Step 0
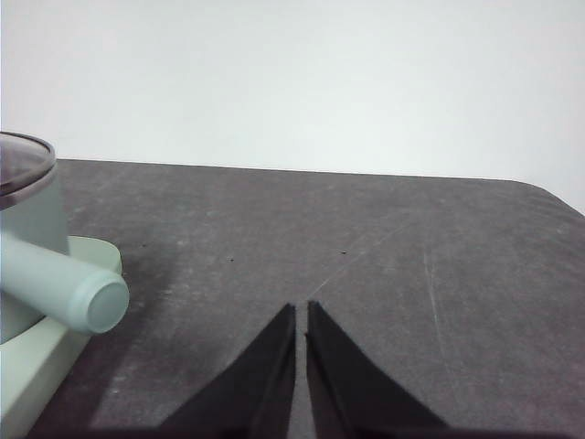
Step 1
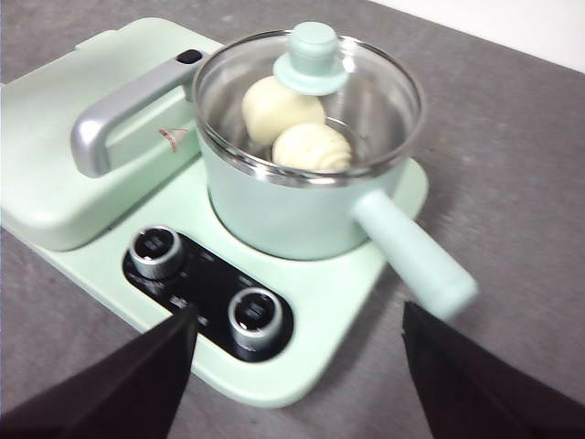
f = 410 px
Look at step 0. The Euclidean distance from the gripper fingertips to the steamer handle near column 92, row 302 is 11.5 centimetres.
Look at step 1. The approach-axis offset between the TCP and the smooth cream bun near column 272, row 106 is 21.3 centimetres.
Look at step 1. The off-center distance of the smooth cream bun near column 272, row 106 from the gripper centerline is 2.1 centimetres left.
